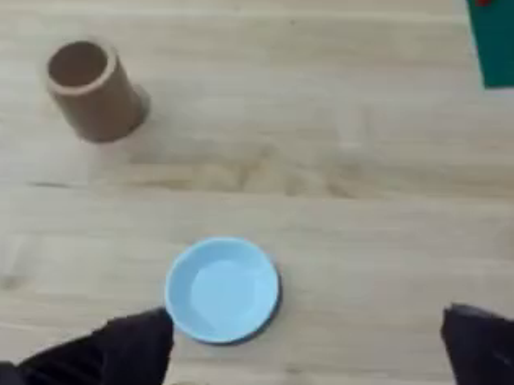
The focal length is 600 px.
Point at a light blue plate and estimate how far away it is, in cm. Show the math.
Location: (222, 280)
Opposite edges: (166, 290), (278, 290)
Span in pixels = 278 - 166 = 112 px
Real span ≈ 7.8 cm
Depth = focal length · real span / span in pixels = 600 · 7.8 / 112 = 41.8 cm
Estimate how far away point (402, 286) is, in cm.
41.6
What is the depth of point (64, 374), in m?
0.149
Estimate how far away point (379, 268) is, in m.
0.422
